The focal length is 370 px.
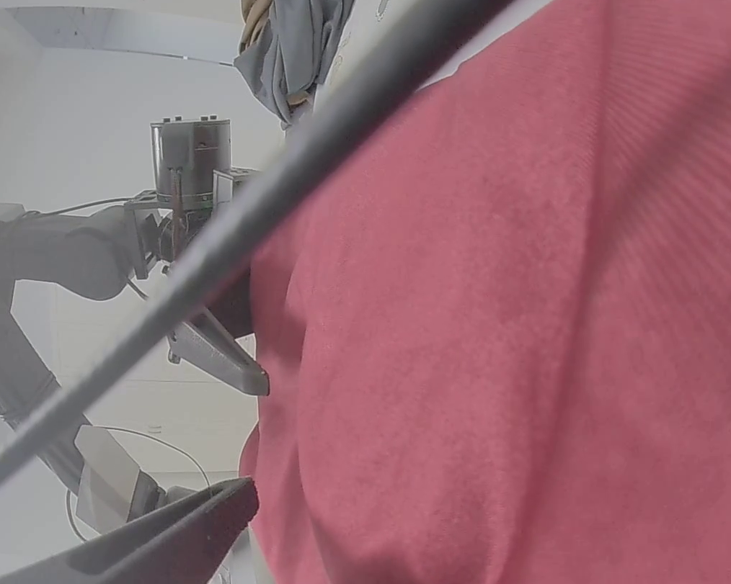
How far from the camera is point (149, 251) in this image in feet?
0.915

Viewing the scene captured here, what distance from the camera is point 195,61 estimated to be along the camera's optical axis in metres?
2.926

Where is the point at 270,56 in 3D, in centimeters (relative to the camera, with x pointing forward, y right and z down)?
(55.1, -16.3, -37.9)

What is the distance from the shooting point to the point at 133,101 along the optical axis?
9.156 feet

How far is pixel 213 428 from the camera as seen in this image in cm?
273.5

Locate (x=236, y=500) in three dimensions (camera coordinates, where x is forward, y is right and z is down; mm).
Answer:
(86, -34, 52)

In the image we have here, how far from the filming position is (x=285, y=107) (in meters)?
0.610

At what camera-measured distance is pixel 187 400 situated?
105.96 inches

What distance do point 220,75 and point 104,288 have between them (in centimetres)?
350.8

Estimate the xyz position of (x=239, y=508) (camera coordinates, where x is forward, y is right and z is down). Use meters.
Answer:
(0.087, -0.034, 0.055)

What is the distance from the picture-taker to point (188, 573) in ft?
0.205

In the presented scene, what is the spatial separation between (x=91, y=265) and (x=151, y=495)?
0.345 metres

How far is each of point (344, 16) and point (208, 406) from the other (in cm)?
285.4

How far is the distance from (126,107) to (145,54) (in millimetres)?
518

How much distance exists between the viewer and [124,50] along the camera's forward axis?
277.0 centimetres

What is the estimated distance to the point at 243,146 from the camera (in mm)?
3106
